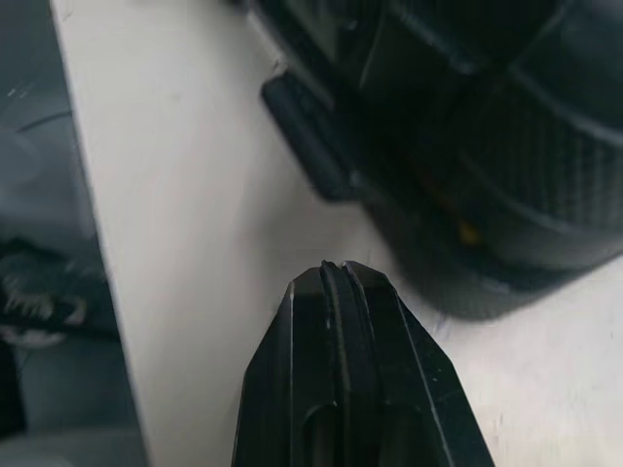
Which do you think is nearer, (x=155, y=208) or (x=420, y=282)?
(x=420, y=282)

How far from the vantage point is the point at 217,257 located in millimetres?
109

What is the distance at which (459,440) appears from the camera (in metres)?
0.05

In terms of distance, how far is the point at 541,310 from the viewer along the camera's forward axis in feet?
0.31

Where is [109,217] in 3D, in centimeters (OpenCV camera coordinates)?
(-6.0, -0.5, 11.5)

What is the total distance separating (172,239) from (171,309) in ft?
0.07

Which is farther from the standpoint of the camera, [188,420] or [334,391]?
[188,420]

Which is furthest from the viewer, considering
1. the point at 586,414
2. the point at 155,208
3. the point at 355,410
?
the point at 155,208

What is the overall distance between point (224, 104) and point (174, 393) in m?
0.10

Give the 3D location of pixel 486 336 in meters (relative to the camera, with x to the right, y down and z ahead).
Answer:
(0.042, 0.024, 0.090)

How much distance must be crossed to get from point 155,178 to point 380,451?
0.11 metres

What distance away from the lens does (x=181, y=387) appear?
9.4cm

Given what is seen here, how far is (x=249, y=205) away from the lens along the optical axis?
0.12m

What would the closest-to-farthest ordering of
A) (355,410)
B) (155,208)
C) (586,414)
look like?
(355,410) < (586,414) < (155,208)

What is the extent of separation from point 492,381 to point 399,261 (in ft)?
0.12

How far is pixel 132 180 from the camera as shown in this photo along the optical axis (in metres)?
0.13

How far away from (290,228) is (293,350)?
56mm

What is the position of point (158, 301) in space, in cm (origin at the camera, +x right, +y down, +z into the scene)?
(-4.1, 1.8, 10.4)

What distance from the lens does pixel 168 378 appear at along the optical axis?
3.72 inches

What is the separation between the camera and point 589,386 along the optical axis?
8.8 cm

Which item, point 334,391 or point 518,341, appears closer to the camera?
point 334,391

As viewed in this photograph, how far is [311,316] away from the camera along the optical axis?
67 millimetres
